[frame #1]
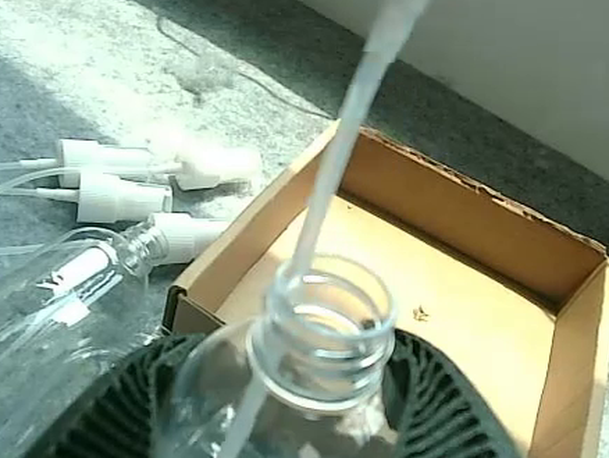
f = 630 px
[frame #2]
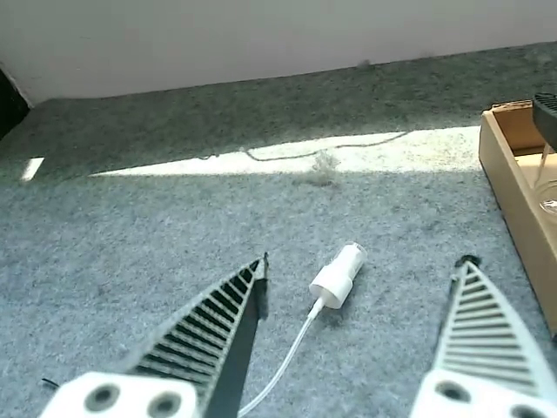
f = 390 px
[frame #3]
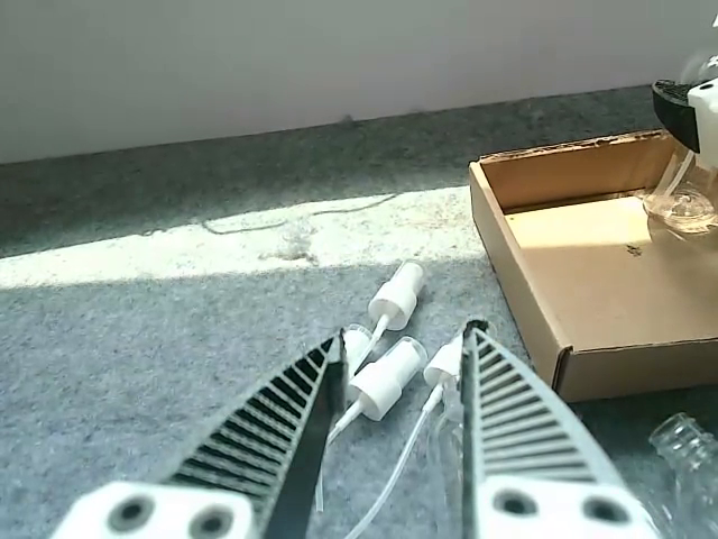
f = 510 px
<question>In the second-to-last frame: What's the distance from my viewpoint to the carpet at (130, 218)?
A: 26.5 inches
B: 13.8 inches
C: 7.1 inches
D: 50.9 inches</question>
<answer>B</answer>
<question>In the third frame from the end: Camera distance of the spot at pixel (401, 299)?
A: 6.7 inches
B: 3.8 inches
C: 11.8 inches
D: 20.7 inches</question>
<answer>C</answer>
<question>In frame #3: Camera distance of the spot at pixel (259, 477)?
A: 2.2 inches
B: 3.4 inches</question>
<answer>B</answer>
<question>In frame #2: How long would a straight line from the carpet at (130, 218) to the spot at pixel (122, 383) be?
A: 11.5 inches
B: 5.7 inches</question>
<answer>A</answer>
